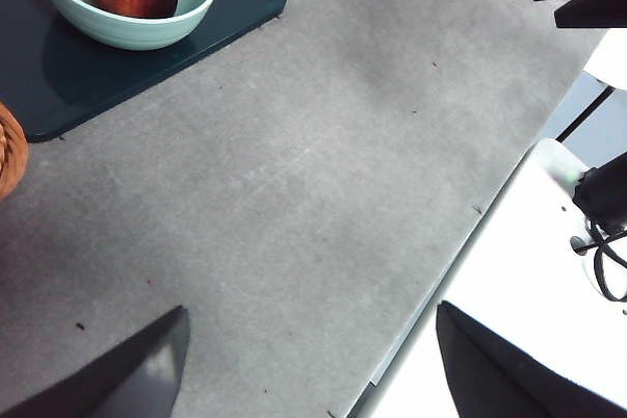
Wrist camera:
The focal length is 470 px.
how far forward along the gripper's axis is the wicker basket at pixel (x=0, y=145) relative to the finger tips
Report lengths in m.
Around 0.120m to go.
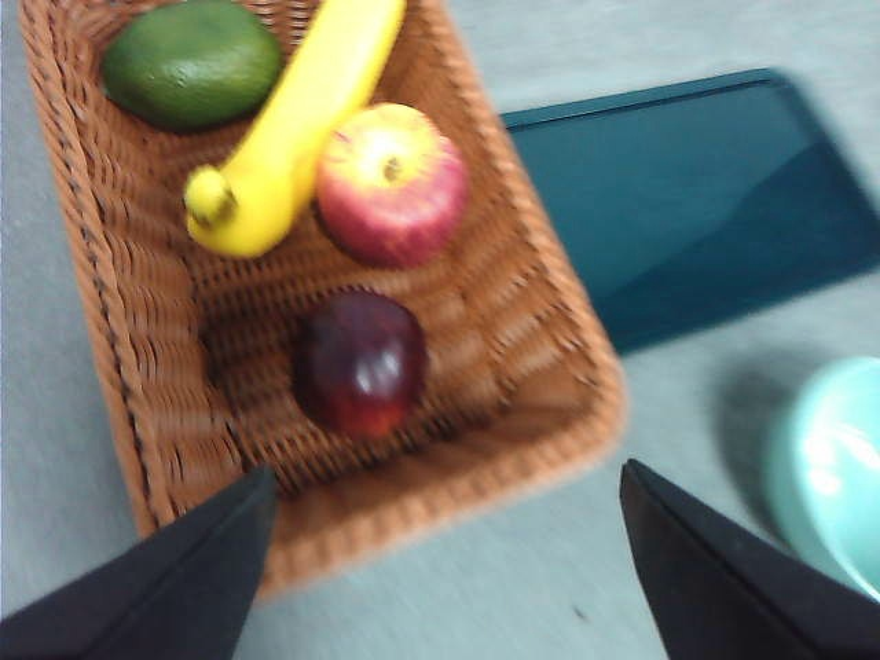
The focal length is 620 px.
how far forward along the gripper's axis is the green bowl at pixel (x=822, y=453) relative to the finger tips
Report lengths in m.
Around 0.201m to go.
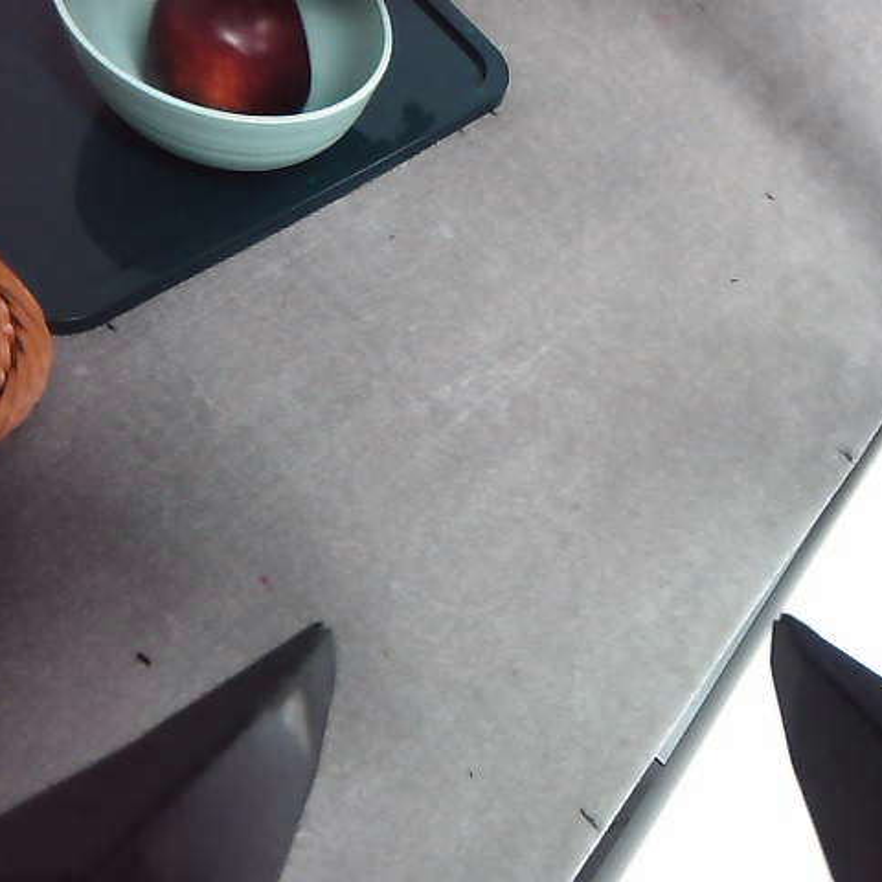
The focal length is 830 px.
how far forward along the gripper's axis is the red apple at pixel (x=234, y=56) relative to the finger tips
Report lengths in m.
Around 0.237m to go.
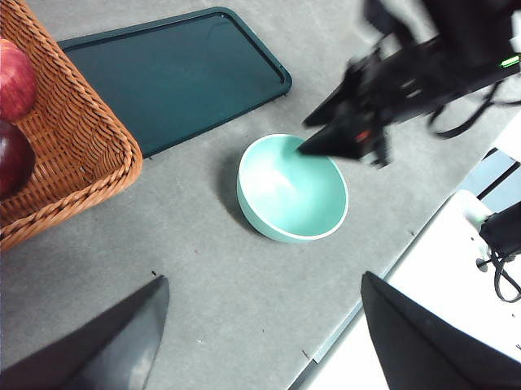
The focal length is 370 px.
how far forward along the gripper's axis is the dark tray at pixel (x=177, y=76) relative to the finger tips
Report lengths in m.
Around 0.365m to go.
